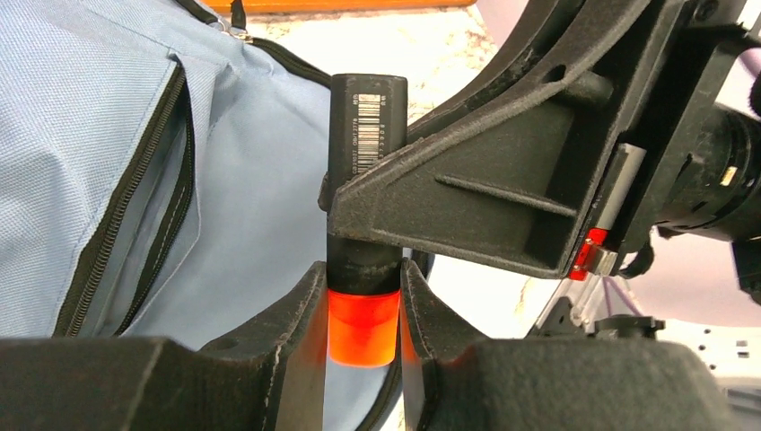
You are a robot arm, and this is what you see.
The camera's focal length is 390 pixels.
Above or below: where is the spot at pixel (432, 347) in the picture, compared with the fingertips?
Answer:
below
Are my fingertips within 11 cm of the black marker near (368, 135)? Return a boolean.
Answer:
true
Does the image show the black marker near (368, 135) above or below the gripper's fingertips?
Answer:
above
